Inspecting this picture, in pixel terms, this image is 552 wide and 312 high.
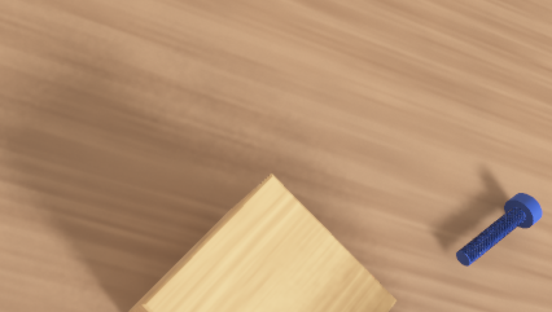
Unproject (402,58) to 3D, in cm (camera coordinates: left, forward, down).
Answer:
(-6.0, 30.0, -4.6)

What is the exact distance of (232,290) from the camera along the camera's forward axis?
18.1 cm

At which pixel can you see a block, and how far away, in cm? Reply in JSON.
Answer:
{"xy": [263, 300], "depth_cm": 18.3}

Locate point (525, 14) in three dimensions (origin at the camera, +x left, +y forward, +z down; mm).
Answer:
(-132, 334, -74)

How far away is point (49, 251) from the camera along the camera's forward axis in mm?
222

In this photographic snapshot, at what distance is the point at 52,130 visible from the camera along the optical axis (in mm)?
236

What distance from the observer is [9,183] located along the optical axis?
225 mm

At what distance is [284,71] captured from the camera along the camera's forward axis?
27.7cm

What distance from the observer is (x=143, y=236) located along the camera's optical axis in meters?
0.235

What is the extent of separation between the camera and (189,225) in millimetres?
242

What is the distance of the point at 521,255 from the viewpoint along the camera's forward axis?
287 mm

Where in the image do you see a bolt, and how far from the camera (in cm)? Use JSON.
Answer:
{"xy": [513, 216], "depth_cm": 27.9}
